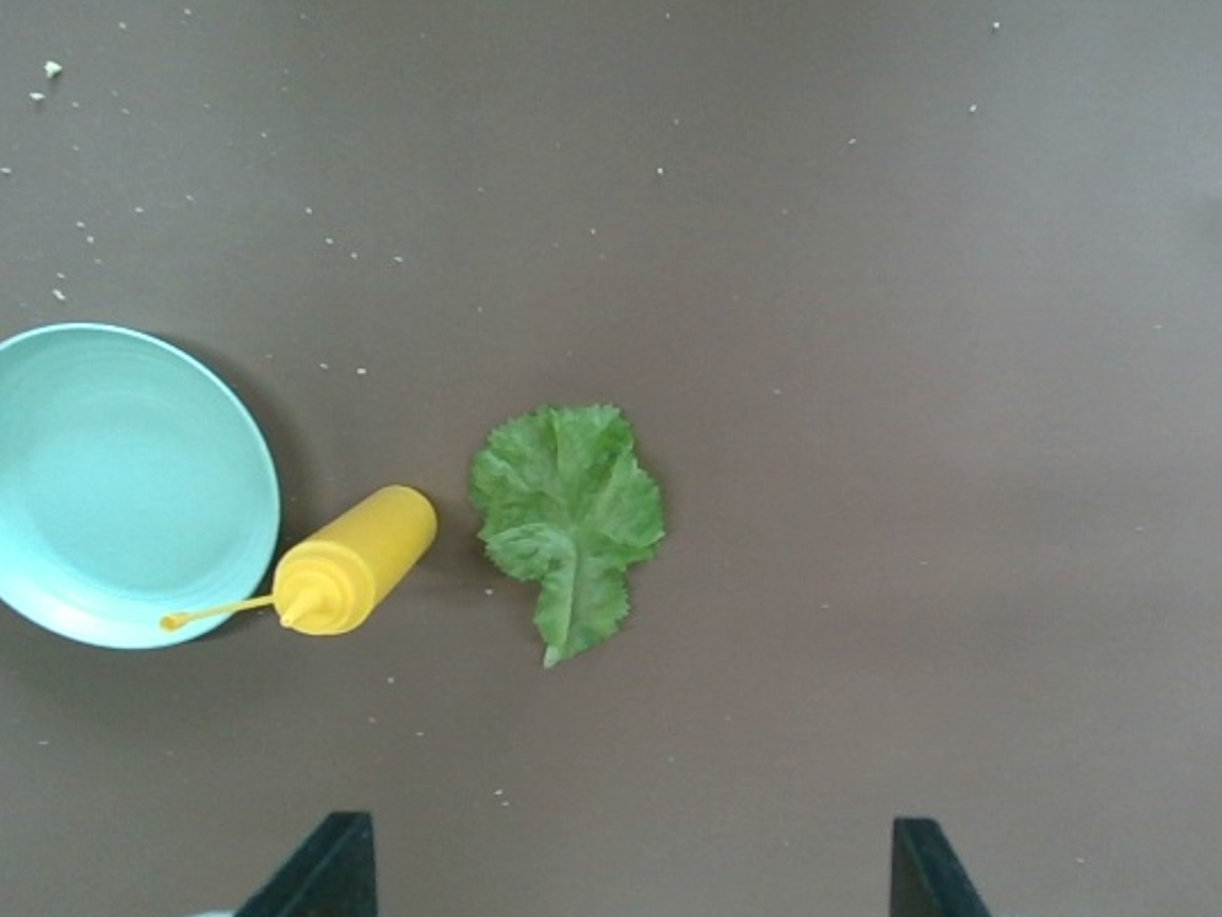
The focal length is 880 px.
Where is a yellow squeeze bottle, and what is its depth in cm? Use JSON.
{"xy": [356, 556], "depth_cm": 42.4}
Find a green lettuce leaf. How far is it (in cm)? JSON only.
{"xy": [565, 515], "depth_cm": 55.0}
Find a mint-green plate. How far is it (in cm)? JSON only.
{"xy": [105, 481], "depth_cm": 53.9}
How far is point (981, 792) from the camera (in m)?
0.622
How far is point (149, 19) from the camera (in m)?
0.484
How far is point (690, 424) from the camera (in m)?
0.551
